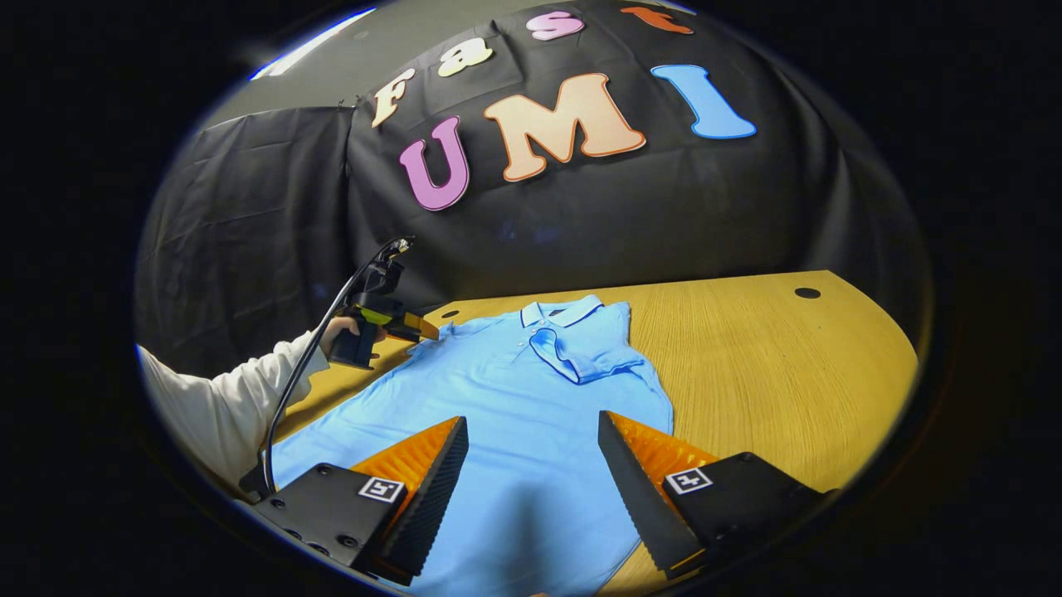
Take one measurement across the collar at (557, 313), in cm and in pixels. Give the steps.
Real size ≈ 14.5 cm
Edges: (521, 318), (595, 308)
Size in the image = √((595 - 521)² + (318 - 308)²) = 75 px
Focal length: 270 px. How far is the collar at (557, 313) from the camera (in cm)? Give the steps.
Distance = focal length × real size / size in the image = 270 × 14.5 / 75 = 52.2 cm
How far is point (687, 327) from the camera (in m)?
0.339
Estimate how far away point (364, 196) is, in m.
0.823
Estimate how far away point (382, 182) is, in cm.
76.5
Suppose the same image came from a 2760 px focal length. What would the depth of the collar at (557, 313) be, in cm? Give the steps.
Distance = focal length × real size / size in the image = 2760 × 14.5 / 75 = 533.6 cm
